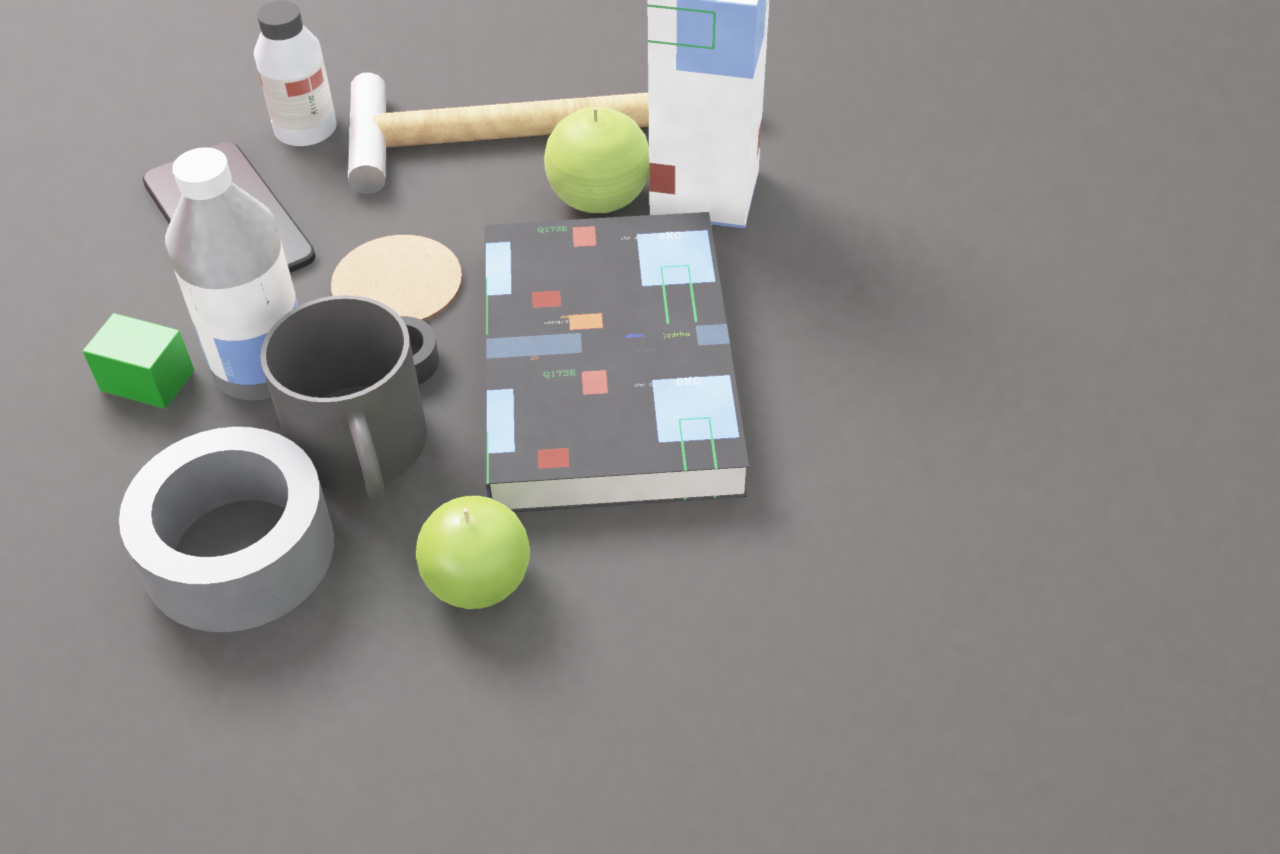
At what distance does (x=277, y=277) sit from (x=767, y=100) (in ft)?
1.425

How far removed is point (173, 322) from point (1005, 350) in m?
0.553

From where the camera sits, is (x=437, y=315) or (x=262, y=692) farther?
(x=437, y=315)

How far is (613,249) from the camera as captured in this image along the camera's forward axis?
3.153 ft

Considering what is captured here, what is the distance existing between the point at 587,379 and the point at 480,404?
0.248 ft

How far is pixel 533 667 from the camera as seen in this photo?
2.582 ft

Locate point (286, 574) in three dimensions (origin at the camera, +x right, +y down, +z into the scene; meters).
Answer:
(-0.195, 0.081, 0.792)

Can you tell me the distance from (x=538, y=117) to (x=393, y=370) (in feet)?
1.060

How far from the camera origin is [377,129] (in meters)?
1.058

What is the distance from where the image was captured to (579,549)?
0.838 m

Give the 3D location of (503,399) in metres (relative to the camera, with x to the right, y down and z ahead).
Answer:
(-0.083, -0.017, 0.875)

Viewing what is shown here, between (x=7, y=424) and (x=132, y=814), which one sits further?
(x=7, y=424)

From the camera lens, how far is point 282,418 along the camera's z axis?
0.839 meters

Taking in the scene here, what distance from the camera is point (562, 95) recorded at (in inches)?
44.07

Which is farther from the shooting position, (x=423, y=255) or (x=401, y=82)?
(x=401, y=82)

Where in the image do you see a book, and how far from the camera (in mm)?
[608, 365], 892 mm

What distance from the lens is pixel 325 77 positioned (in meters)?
1.063

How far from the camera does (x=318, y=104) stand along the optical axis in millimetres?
1064

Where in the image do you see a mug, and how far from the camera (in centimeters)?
(340, 365), 90.1 centimeters
